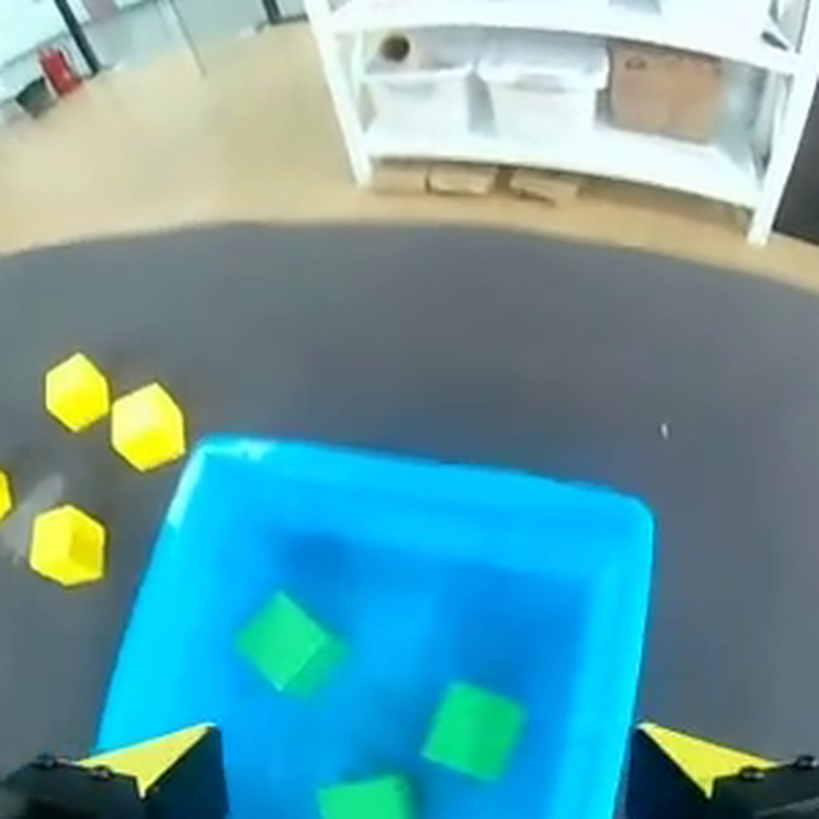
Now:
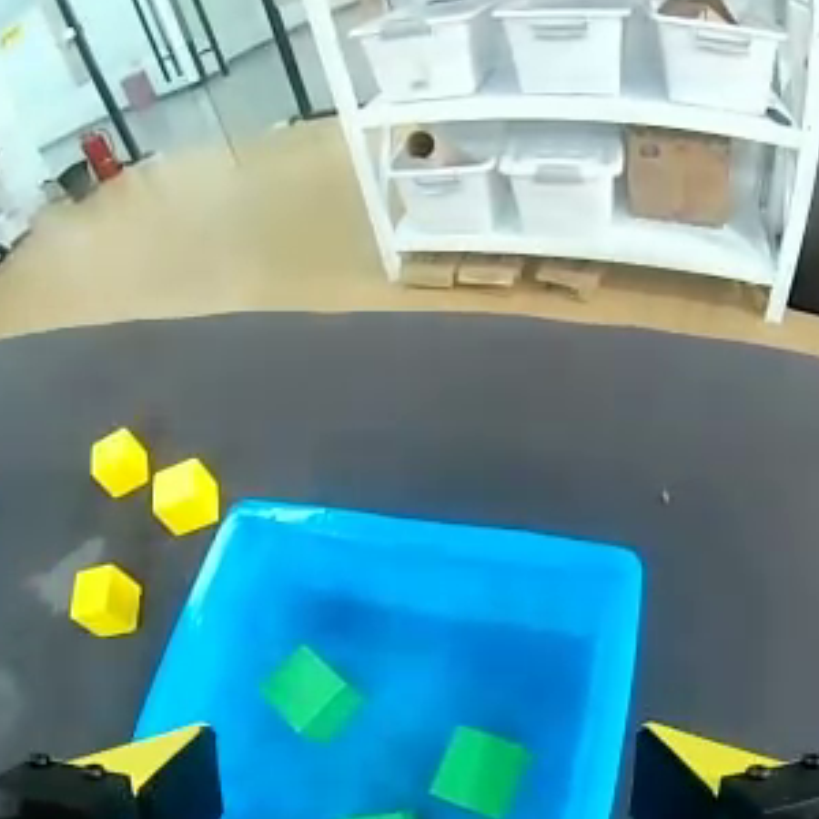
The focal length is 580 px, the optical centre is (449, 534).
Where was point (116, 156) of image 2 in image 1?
[75, 71]
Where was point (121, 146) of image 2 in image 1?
[81, 59]
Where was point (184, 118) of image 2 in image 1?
[147, 29]
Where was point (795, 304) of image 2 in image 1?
[780, 228]
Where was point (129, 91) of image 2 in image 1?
[89, 4]
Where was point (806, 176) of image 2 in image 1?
[800, 103]
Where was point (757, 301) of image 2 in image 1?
[739, 221]
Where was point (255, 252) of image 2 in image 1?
[219, 160]
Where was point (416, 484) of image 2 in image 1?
[397, 412]
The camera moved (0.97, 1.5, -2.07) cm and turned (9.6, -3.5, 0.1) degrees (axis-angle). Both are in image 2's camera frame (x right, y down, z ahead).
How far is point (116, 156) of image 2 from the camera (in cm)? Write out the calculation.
In image 1: (75, 71)
Lens distortion: too large to triangulate
Estimated depth ≈ 291.9 cm
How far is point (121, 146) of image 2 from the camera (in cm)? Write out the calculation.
In image 1: (81, 59)
Lens distortion: too large to triangulate
Estimated depth ≈ 286.2 cm
